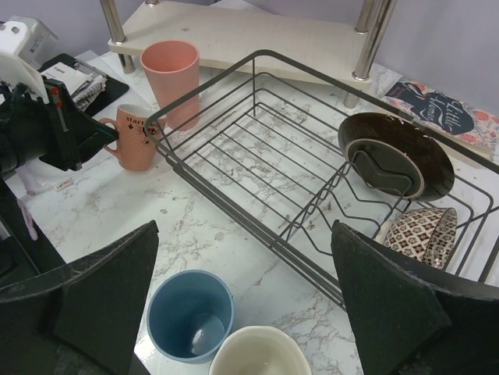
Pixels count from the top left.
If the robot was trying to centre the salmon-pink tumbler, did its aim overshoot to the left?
No
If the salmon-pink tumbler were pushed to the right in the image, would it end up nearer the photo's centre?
Yes
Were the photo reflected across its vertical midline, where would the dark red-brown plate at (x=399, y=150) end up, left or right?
Left
